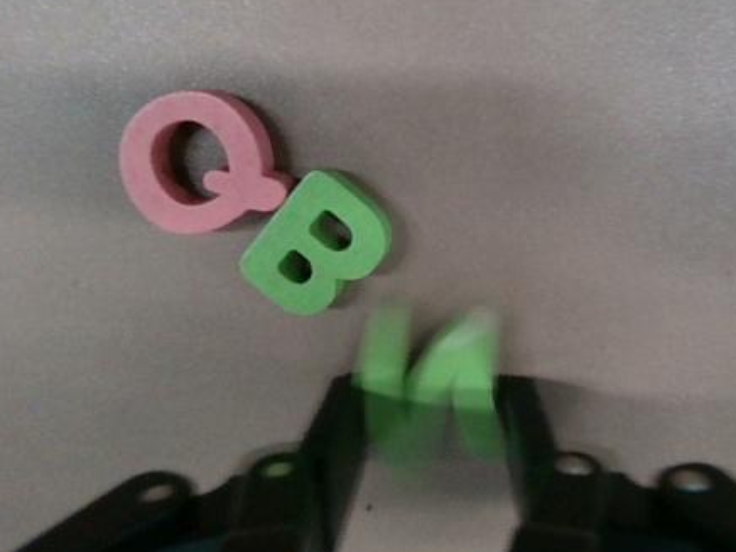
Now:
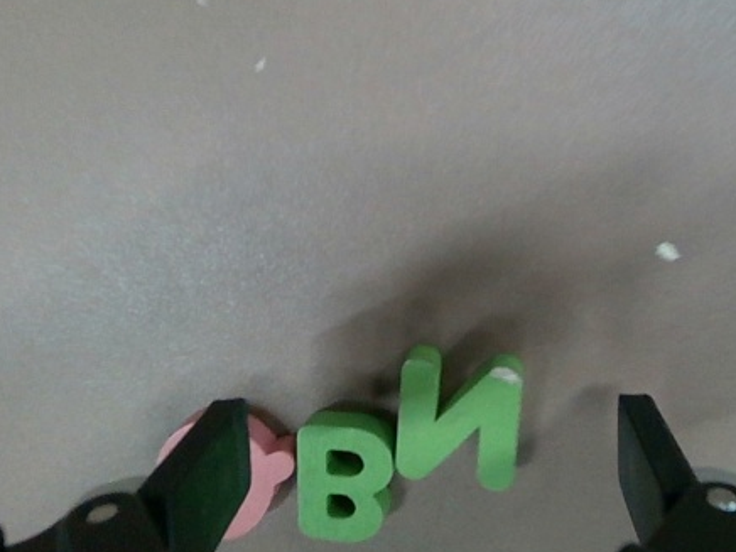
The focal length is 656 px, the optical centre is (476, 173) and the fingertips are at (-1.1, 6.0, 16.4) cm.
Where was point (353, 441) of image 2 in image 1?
[357, 217]
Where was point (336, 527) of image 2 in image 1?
[277, 285]
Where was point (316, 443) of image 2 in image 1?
[319, 194]
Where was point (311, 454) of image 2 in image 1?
[305, 203]
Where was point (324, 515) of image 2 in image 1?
[274, 266]
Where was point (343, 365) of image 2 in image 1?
[390, 143]
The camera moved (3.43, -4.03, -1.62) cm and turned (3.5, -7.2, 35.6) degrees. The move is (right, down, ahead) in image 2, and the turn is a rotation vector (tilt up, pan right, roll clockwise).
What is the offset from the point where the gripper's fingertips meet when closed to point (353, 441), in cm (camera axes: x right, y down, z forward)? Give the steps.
Match in image 1: (357, 217)
Lens distortion: small
With the camera's turn undone = (357, 217) rotated by (-3.5, 7.2, -35.6) degrees = (494, 291)
Shift in y = 291 − 441 = -150 px
Pixels from centre = 291 − 173 = 118 px
Depth = (focal length × move down − pixels from centre × move ahead) ÷ shift = (656 × (-4.03) − 118 × (-1.62)) ÷ (-150) = (-2643.68 − (-191.16)) ÷ (-150) = -2452.52 ÷ (-150) = 16.4 cm
Right of the camera = (x − centre x) × depth ÷ focal length = (353 − 476) × 16.4 ÷ 656 = -3.1 cm
Down from the camera = (y − centre y) × depth ÷ focal length = (441 − 173) × 16.4 ÷ 656 = 6.7 cm
Offset = (right, down, depth) − fingertips = (-3.1, 6.7, 16.4) − (-1.1, 6.0, 16.4) = (-2.0, 0.7, 0.0) cm
Between the fingers? maybe
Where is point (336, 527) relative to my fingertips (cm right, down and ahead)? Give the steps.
Match in image 1: (277, 285)
Lens distortion: small
With the camera's turn undone = (277, 285) rotated by (-3.5, 7.2, -35.6) degrees = (469, 392)
Shift in y = 392 − 527 = -135 px
Pixels from centre = 392 − 173 = 219 px
Depth = (focal length × move down − pixels from centre × move ahead) ÷ shift = (656 × (-4.03) − 219 × (-1.62)) ÷ (-135) = (-2643.68 − (-354.78)) ÷ (-135) = -2288.9 ÷ (-135) = 17.0 cm
Right of the camera = (x − centre x) × depth ÷ focal length = (336 − 476) × 17.0 ÷ 656 = -3.6 cm
Down from the camera = (y − centre y) × depth ÷ focal length = (527 − 173) × 17.0 ÷ 656 = 9.2 cm
Offset = (right, down, depth) − fingertips = (-3.6, 9.2, 17.0) − (-1.1, 6.0, 16.4) = (-2.5, 3.2, 0.6) cm
Between the fingers? no
